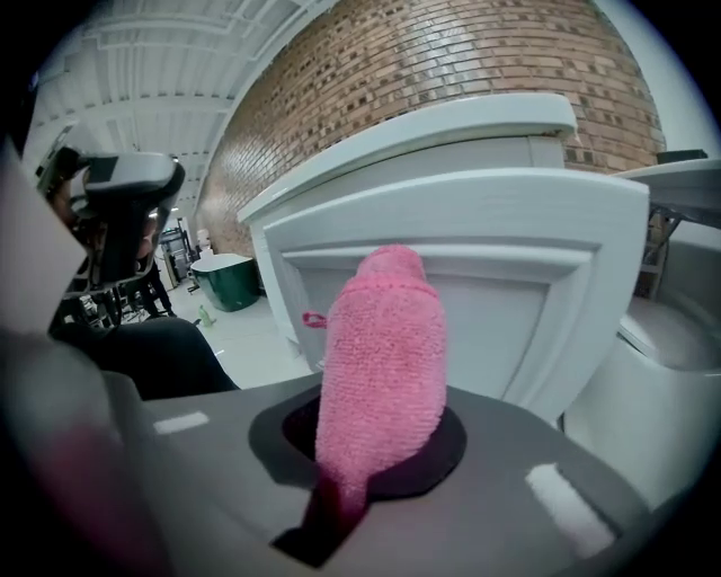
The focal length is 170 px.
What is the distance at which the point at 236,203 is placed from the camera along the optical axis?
1.795 m

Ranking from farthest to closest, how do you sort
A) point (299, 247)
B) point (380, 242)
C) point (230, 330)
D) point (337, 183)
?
point (230, 330) → point (337, 183) → point (299, 247) → point (380, 242)

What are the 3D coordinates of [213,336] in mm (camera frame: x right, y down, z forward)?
(-1342, 454, 1209)

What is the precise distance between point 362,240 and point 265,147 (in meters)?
1.802

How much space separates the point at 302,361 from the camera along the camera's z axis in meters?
0.895

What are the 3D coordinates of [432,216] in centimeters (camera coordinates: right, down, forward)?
(3.3, -3.3, 7.4)

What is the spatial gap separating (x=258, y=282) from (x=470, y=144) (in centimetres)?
238.4

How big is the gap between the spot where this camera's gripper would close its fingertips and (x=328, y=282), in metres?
0.077

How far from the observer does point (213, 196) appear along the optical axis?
241.8 centimetres

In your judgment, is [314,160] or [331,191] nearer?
[314,160]

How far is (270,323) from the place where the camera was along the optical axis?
1.352 meters

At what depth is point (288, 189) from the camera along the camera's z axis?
1.267ft

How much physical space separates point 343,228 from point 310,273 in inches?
2.78

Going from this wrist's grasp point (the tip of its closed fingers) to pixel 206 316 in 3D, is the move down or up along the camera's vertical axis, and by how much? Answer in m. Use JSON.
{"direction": "down", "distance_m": 0.253}

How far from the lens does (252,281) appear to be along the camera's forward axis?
1.879m

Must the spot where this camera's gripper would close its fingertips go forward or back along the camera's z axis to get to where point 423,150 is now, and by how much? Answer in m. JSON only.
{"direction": "forward", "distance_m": 0.120}

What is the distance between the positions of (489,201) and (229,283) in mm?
2142

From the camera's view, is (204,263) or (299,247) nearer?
(299,247)

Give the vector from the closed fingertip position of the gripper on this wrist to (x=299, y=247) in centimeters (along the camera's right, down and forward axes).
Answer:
(-5.0, -8.7, 3.8)

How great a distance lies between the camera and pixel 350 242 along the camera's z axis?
11.0 cm

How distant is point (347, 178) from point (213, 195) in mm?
3783

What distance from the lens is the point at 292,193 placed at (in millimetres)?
409

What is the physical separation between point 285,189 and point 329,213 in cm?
39.4

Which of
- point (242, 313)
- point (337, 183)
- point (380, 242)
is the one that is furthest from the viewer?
point (242, 313)

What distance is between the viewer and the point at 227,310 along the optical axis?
5.537 ft

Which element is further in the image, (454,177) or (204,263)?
(204,263)

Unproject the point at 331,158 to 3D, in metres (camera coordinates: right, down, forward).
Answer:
(-0.061, -0.253, 0.288)
